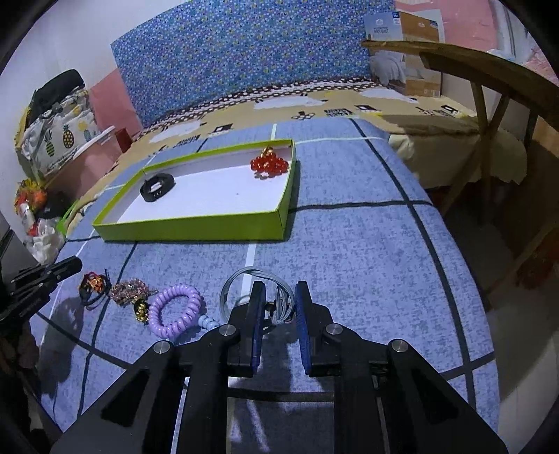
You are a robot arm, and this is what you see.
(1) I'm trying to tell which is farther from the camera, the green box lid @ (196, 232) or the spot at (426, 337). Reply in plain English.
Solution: Ranking the green box lid @ (196, 232) and the spot at (426, 337) by depth, the farther comes out as the green box lid @ (196, 232).
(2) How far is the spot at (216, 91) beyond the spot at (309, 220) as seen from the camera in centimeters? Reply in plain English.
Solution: Seen from the camera, the spot at (216, 91) lies further off than the spot at (309, 220) by about 95.1 cm.
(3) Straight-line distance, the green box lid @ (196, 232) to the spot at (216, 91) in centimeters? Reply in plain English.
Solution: The spot at (216, 91) lies at a distance from the green box lid @ (196, 232) of about 137.9 cm.
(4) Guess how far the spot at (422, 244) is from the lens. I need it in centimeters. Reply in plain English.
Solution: Measured from the camera, the spot at (422, 244) is 15.4 cm away.
